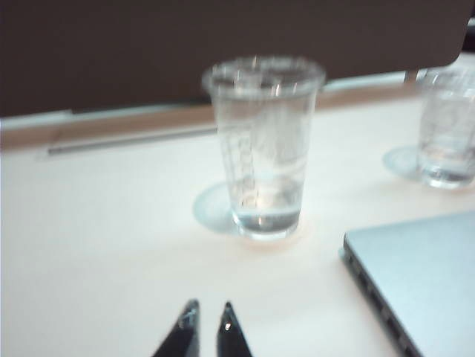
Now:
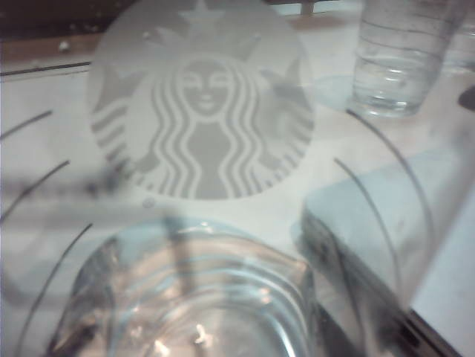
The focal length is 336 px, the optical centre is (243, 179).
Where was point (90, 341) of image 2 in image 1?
on the gripper
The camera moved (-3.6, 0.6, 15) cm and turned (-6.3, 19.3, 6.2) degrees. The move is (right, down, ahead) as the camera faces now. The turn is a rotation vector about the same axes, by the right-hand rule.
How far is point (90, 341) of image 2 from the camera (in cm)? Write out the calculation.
Match in image 1: it moves with the camera, so can't triangulate
Depth ≈ 8.2 cm
